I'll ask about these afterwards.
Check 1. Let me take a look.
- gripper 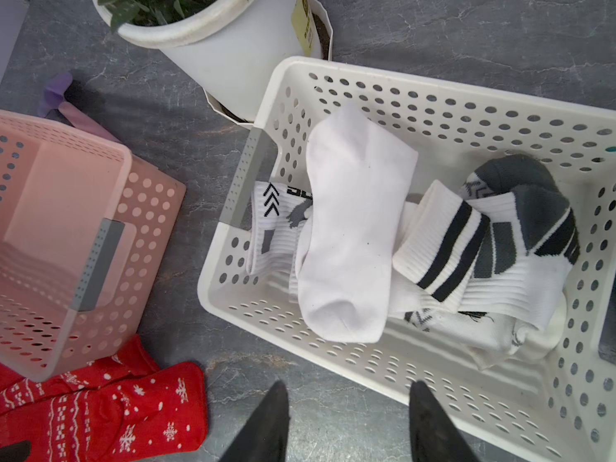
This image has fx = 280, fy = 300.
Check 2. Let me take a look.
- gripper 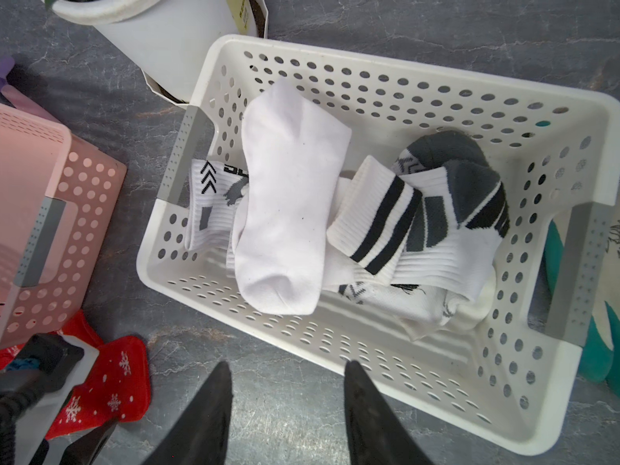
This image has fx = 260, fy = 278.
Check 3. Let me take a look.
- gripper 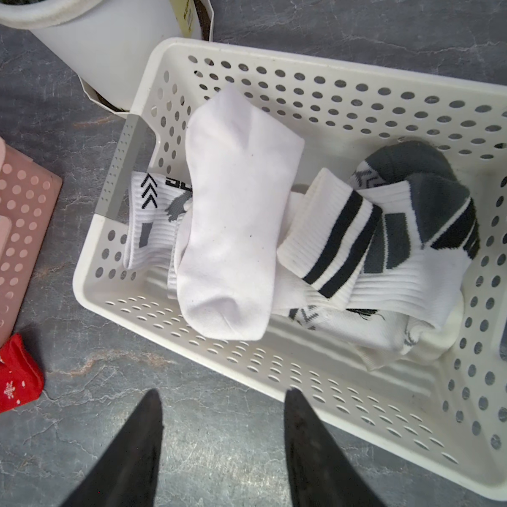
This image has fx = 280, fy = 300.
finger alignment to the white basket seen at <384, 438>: Right 9.0 centimeters, down 7.2 centimeters
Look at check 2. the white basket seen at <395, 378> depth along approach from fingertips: 5.8 centimeters
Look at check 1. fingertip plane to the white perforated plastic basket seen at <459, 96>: 16.5 centimeters
